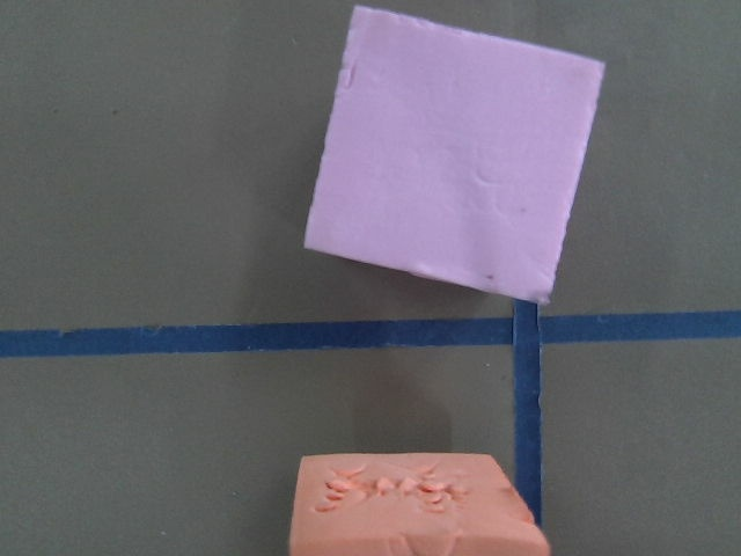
Hey, how would you shift the dented orange foam cube @ (361, 504) so it ends up where the pale pink-lilac foam cube @ (459, 130) is? Use the camera's left/right, up/down and forward/back. (Unit: mm) A rough figure will do. Positive means right and down and forward.
(23, -92, -4)
Is the width of the pale pink-lilac foam cube @ (459, 130) over 35 mm? Yes or no?
Yes
